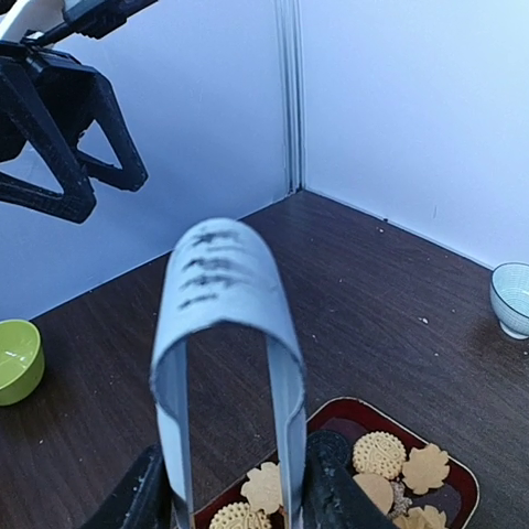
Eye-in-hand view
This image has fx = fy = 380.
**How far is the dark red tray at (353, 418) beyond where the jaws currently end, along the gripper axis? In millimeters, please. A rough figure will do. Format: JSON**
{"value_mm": 165}

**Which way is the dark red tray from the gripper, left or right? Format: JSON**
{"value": "right"}

